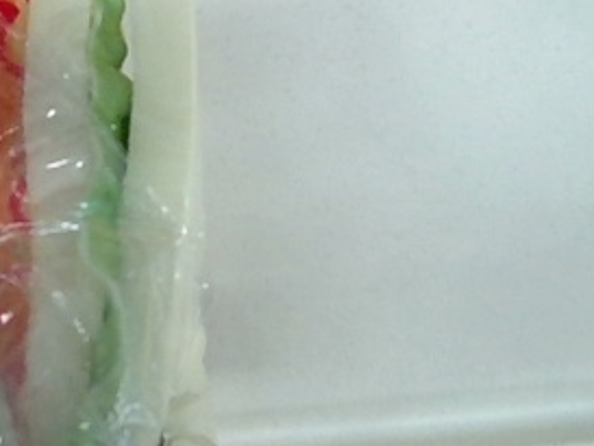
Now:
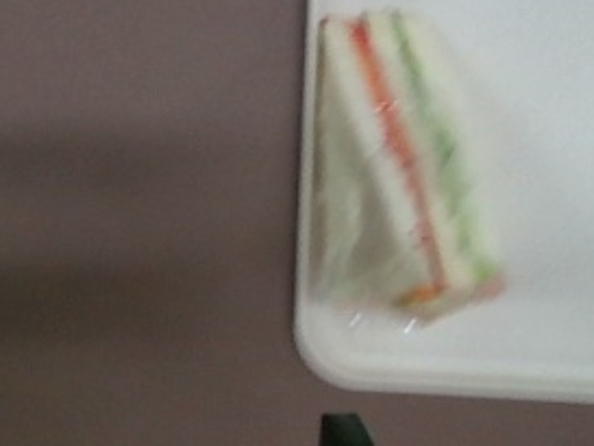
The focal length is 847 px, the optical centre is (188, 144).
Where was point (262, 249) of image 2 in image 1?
out of view
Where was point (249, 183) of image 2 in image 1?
out of view
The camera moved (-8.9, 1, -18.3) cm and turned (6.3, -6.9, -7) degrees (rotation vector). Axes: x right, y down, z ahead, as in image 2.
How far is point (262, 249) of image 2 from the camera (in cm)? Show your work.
Same point in image 1: out of view, so can't triangulate
Depth by eye ≈ 43.8 cm
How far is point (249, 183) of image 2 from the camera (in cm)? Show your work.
Same point in image 1: out of view, so can't triangulate
Depth by eye ≈ 43.4 cm
